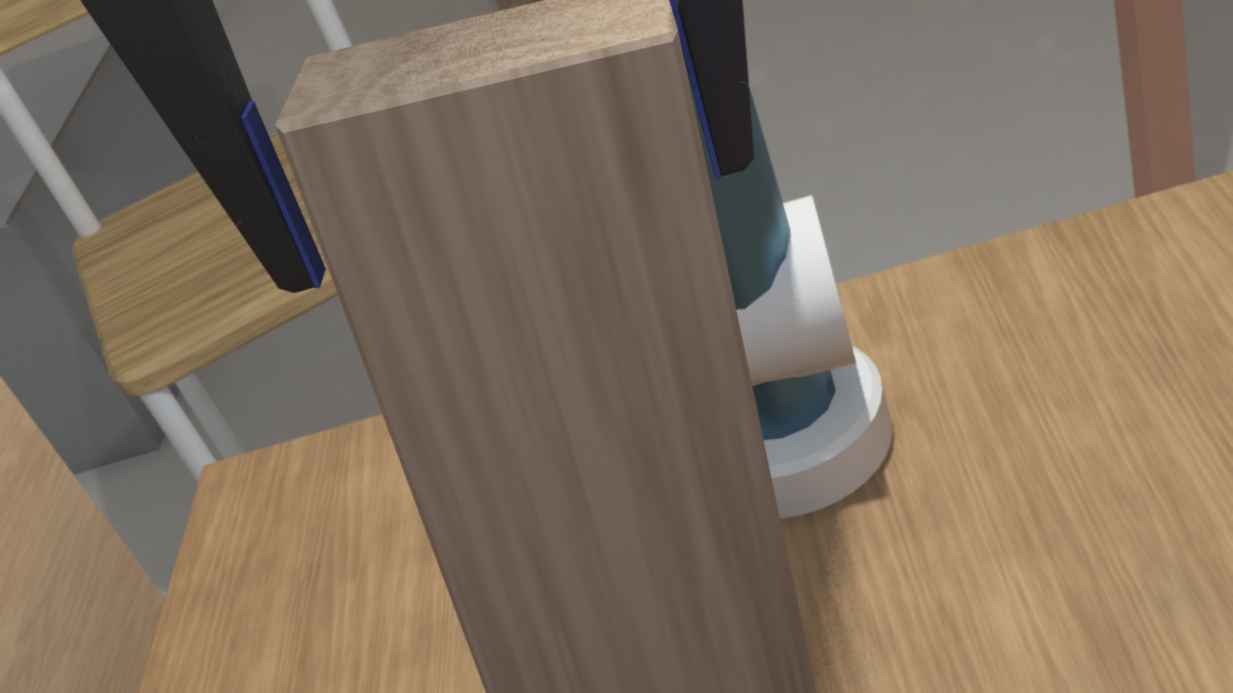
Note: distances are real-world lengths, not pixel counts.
- Euclidean distance the spot at (238,610) to the spot at (747,270): 0.34 m
- the spot at (747,270) z distance from camera: 0.61 m
- the spot at (839,32) range from camera: 2.54 m
- the spot at (816,200) depth value: 2.13 m
- the spot at (29,90) depth from viewpoint: 2.32 m
- range to the spot at (238,610): 0.75 m
- distant one of the spot at (174,403), the spot at (799,226): the spot at (174,403)
